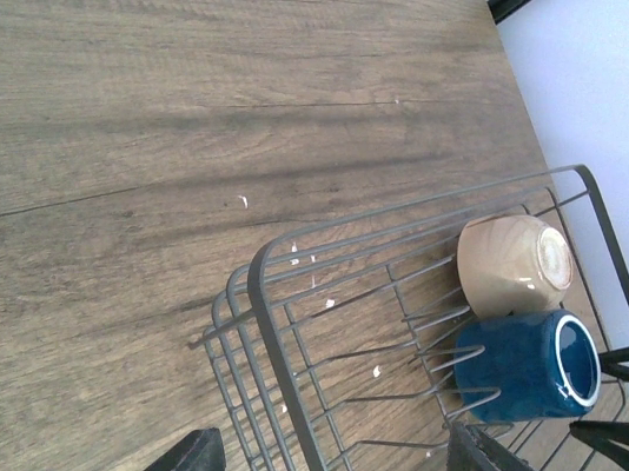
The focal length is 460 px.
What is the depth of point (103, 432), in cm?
23.4
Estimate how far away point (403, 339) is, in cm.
39.2
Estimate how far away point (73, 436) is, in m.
0.225
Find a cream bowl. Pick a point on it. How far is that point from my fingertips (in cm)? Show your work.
Where the fingertips would meet: at (336, 454), depth ≈ 9.5 cm
Cream bowl: at (515, 264), depth ≈ 39.8 cm
Forward = object depth - fingertip depth = 39.8 - 9.5 = 30.3 cm
Right of the fingertips ≈ 15.7 cm
Down from the fingertips ≈ -5.4 cm
Straight-line distance = √(forward² + right² + down²) = √(30.3² + 15.7² + (-5.4)²) = 34.6 cm
